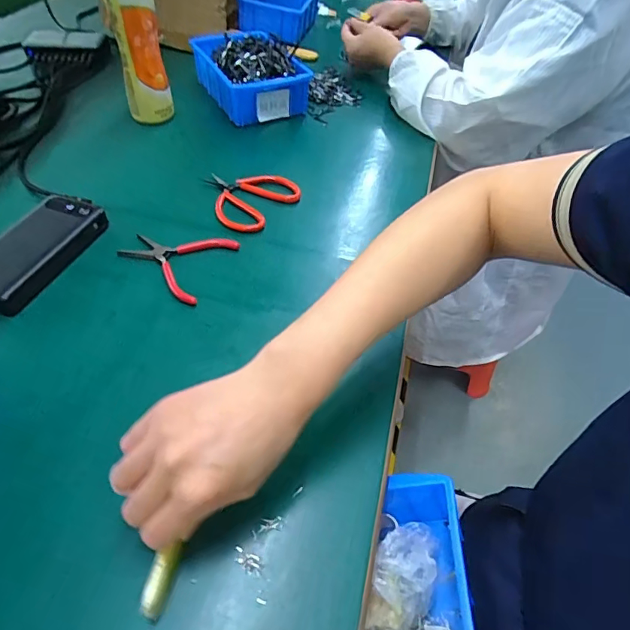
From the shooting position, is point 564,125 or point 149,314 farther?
point 564,125

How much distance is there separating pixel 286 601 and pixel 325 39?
1099 millimetres

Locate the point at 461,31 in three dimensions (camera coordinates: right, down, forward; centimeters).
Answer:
(30.6, -59.0, 96.7)

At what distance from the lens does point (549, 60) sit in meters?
0.593

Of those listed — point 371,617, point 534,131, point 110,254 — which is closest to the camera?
point 371,617

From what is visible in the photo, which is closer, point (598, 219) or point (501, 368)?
point (598, 219)

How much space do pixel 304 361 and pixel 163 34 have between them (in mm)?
866

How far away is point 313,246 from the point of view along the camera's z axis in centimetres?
53.5

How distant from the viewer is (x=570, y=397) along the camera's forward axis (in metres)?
1.248

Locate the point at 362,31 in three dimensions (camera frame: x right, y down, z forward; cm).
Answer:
(8.4, -50.2, 82.0)

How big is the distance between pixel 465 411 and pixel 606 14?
96.7 centimetres

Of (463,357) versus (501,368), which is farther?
(501,368)

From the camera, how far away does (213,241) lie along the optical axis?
1.709 ft

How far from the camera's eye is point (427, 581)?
0.344 metres

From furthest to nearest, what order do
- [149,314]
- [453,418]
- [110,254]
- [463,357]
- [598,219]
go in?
[453,418]
[463,357]
[110,254]
[149,314]
[598,219]

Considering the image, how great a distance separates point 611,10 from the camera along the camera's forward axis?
22.46 inches

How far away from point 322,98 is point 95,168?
0.397m

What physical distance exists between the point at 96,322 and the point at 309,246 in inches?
9.35

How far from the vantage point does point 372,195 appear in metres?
0.613

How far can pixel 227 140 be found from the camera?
0.700 meters

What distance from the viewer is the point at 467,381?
4.282 ft

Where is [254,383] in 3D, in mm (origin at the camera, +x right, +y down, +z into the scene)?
(-40, 45, 305)

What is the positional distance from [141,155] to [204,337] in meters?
0.329
